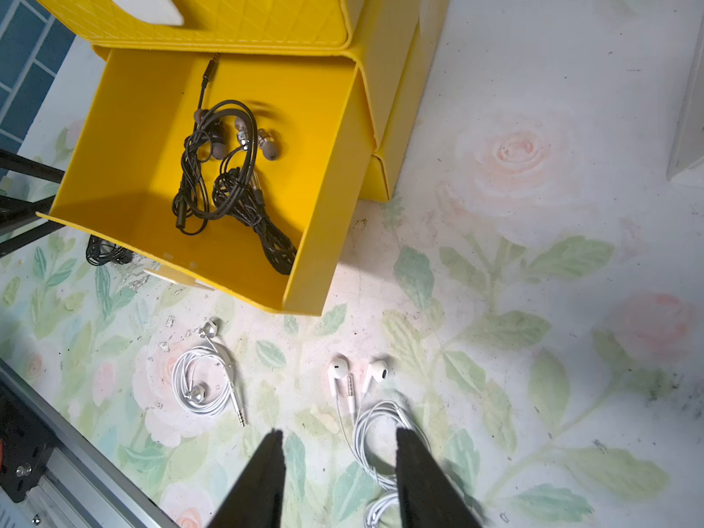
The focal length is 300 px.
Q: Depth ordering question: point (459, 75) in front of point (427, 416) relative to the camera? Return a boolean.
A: false
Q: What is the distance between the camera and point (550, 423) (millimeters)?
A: around 217 millimetres
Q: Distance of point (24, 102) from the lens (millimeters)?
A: around 482 millimetres
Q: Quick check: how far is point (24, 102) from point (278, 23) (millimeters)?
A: around 660 millimetres
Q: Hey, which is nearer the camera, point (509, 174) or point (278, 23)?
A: point (278, 23)
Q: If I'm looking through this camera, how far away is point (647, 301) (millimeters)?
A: around 222 millimetres
